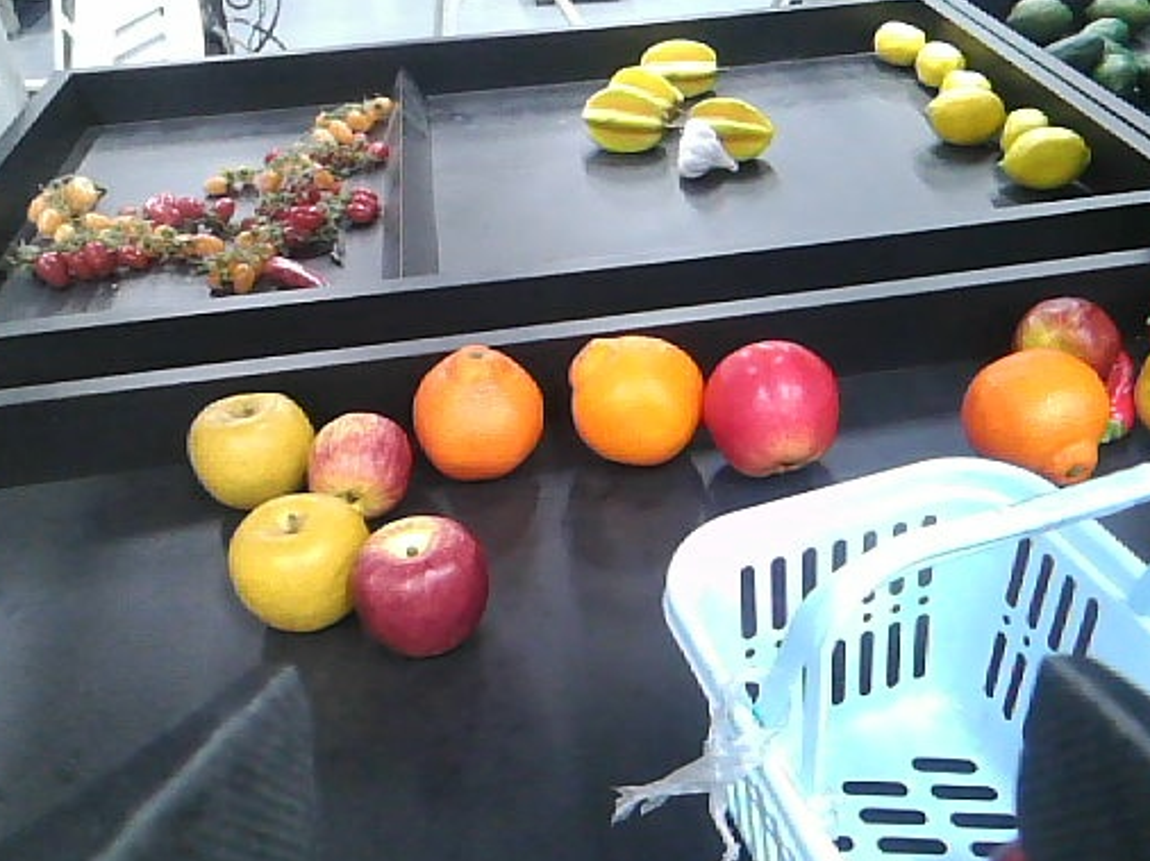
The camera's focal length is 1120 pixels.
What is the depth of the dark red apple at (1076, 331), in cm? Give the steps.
Physical size ≈ 7.3 cm
Endpoints: (1024, 315), (1122, 346)
Size in pixels = √((1122 - 1024)² + (346 - 315)²) = 103 px
Depth = focal length × physical size / size in pixels = 1120 × 7.3 / 103 = 79.4 cm
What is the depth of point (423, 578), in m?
0.632
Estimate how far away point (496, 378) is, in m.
0.770
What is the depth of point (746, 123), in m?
1.242
